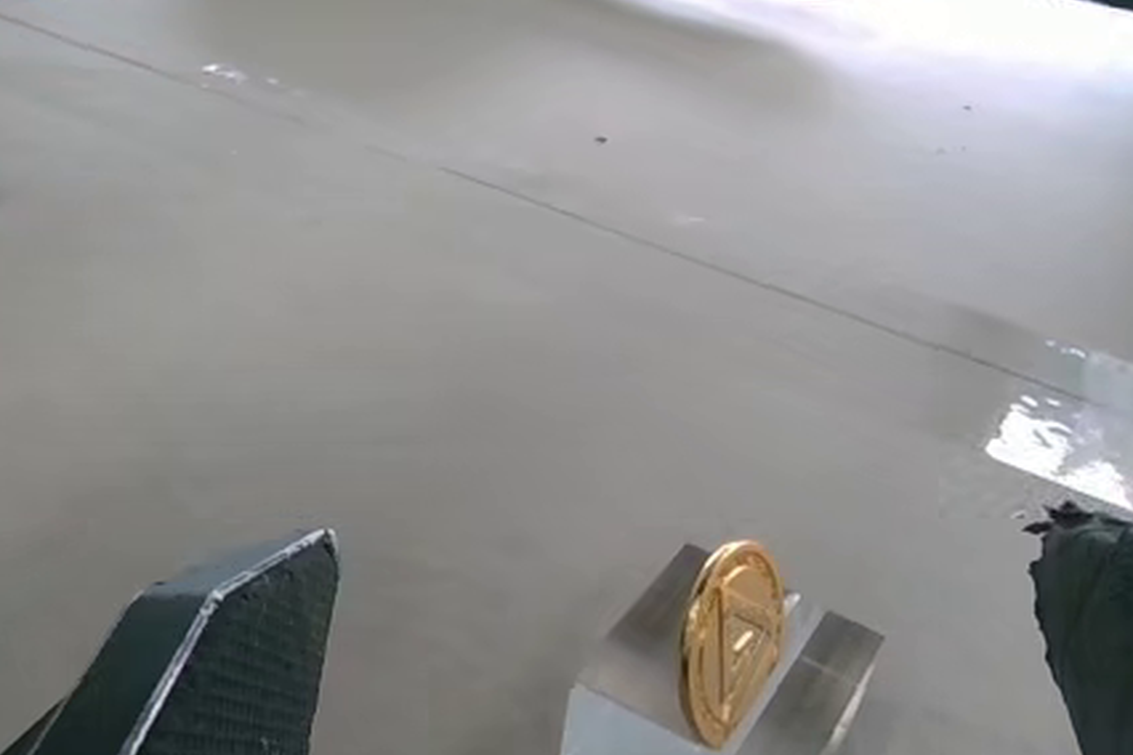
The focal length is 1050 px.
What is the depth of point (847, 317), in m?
0.266
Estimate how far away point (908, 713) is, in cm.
16.6
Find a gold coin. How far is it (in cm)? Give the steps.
Position in the image: (732, 636)
Opposite edges: (705, 743), (761, 546)
Size in the image = sqrt((761 - 705)**2 + (743 - 546)**2) = 205 px
Actual size ~ 2.6 cm
Depth = focal length * actual size / size in the image = 1050 * 2.6 / 205 = 13.3 cm
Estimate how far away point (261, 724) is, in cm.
8.4
